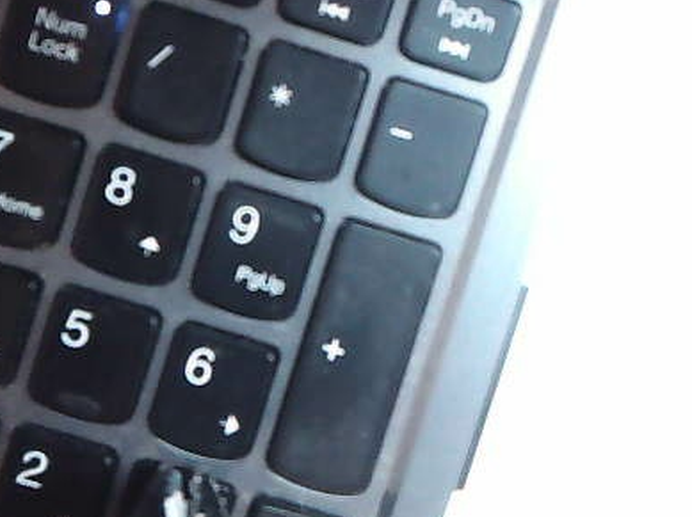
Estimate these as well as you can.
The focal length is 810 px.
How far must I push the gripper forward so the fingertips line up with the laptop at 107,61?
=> 1.1in
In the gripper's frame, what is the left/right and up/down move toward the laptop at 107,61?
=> 0.4in left / 1.6in up
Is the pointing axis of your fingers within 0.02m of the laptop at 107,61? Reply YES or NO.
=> NO
